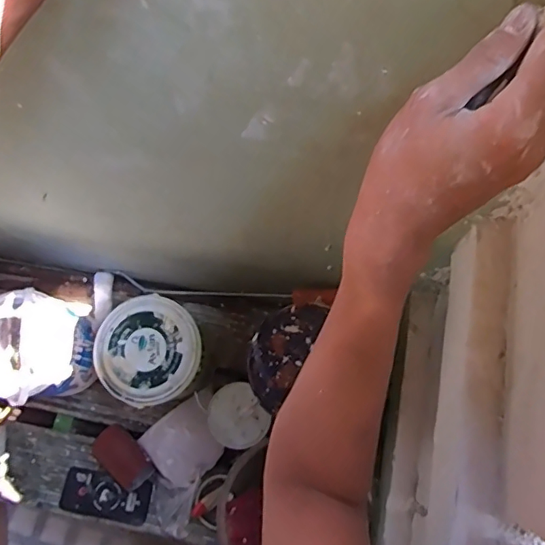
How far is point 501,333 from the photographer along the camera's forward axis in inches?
19.68

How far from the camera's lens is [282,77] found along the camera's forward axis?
403mm

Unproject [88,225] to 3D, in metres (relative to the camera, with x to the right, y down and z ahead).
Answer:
(-0.299, -0.077, 0.836)

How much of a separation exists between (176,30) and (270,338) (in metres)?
0.407

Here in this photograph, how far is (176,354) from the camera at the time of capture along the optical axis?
0.854 meters

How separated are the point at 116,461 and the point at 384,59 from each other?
0.819 m

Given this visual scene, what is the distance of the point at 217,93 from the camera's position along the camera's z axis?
17.22 inches

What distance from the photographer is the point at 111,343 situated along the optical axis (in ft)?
2.820

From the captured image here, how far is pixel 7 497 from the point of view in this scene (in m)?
0.951

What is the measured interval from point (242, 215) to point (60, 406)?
0.598 meters

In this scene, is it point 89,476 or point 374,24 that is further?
point 89,476

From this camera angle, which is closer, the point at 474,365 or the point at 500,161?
the point at 500,161

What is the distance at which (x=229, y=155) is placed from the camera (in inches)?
21.27

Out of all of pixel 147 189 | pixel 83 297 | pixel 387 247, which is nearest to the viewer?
pixel 387 247

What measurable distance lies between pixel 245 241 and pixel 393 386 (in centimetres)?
32.1

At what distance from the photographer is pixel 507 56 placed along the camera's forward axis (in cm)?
25.8

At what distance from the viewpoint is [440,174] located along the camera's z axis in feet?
0.867

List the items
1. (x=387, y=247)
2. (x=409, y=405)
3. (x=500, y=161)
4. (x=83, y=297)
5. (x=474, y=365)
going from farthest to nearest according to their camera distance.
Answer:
(x=83, y=297) > (x=409, y=405) > (x=474, y=365) > (x=387, y=247) > (x=500, y=161)

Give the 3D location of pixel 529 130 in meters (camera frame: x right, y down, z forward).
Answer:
(0.121, -0.067, 0.243)

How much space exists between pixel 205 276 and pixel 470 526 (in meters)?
0.633

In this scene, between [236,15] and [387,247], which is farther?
[236,15]

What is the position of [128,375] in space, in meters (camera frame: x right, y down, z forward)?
(-0.239, 0.171, 0.851)

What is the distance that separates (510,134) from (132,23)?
0.281 m
